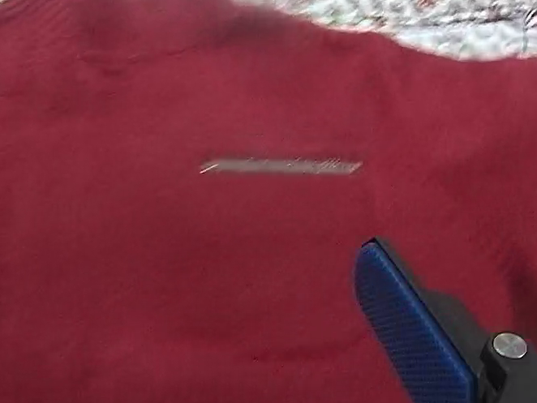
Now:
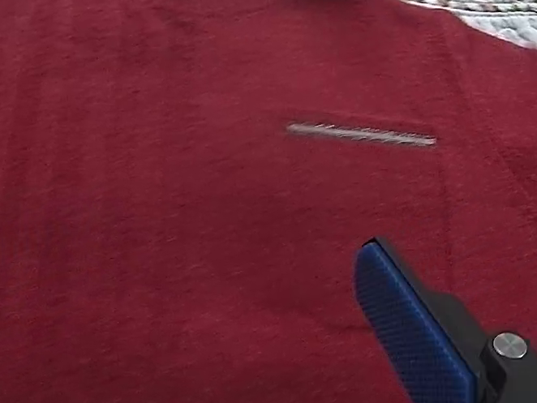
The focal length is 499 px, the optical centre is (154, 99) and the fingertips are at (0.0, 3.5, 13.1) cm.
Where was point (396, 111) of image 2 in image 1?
[318, 139]
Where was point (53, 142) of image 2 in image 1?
out of view
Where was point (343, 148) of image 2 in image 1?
[262, 181]
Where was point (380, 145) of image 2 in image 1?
[300, 175]
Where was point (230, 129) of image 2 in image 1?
[153, 169]
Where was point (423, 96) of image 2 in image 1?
[349, 122]
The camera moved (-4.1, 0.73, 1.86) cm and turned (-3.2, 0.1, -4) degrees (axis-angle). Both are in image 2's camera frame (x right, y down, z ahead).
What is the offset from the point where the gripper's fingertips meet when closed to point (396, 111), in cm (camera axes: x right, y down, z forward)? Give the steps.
In image 1: (318, 139)
Lens distortion: too large to triangulate
Estimated depth: about 24.7 cm
Right of the camera: about 13.0 cm
Down from the camera: about 0.6 cm
From the fingertips = (right, down, depth) - fingertips = (13.0, 0.6, 24.7) - (0.0, 3.5, 13.1) = (13.0, -2.9, 11.6) cm
Is that point where the fingertips would close? no
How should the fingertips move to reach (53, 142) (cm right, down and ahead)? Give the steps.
In image 1: out of view, so can't triangulate
Estimated depth: about 23.5 cm
Right of the camera = (x - centre x) * depth / focal length = (53 - 154) * 23.5 / 499 = -4.8 cm
Down from the camera = (y - centre y) * depth / focal length = (142 - 99) * 23.5 / 499 = 2.0 cm
From the fingertips = (right, down, depth) - fingertips = (-4.8, 2.0, 23.5) - (0.0, 3.5, 13.1) = (-4.8, -1.5, 10.4) cm
Is that point where the fingertips would close? no
